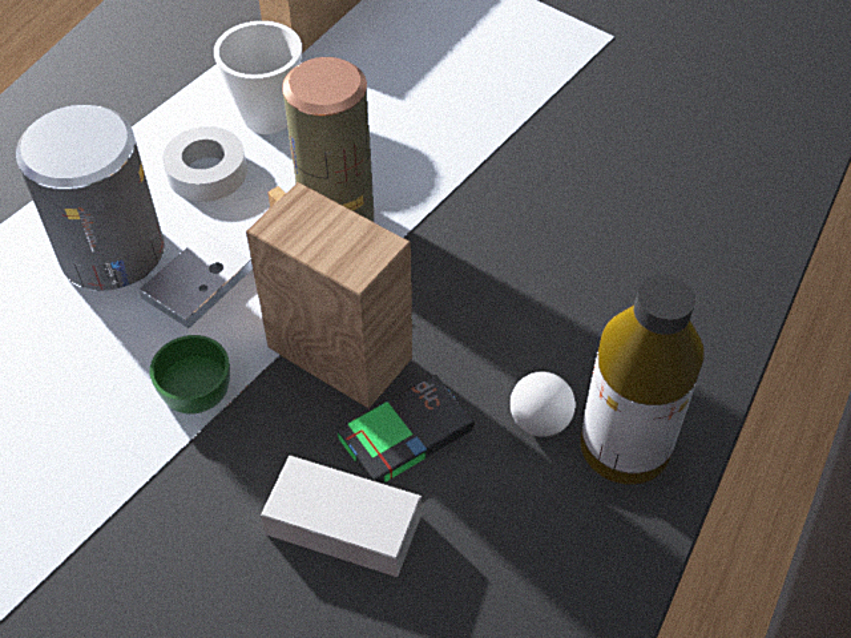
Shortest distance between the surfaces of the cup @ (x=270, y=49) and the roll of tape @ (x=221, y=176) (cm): 1.9
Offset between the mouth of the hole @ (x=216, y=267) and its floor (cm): 0.7
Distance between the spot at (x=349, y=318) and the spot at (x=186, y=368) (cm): 14.2
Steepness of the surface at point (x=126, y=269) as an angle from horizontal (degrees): 90
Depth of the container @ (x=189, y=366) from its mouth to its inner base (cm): 1.7
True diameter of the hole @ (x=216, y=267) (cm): 1.1
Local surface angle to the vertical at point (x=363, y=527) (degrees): 90
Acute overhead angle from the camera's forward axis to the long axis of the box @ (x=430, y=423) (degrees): 56
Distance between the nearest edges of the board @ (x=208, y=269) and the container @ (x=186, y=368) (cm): 2.2
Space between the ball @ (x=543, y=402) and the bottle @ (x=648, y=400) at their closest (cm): 0.7
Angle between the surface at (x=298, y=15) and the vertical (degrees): 0
